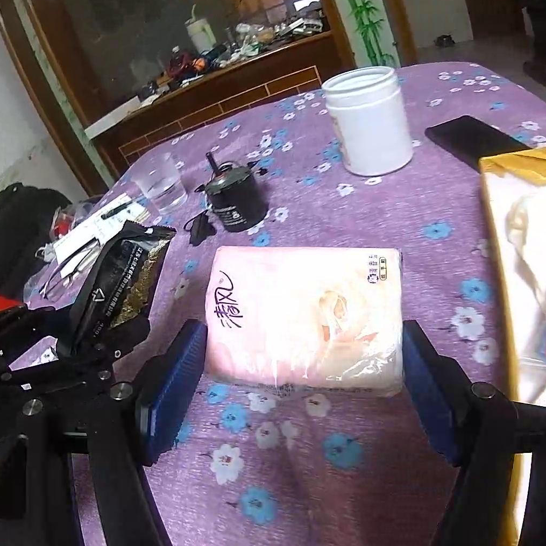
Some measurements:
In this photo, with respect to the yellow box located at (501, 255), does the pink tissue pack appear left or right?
left
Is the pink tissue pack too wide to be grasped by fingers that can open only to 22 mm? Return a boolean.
true
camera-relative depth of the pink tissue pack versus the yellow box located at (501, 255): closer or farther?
closer
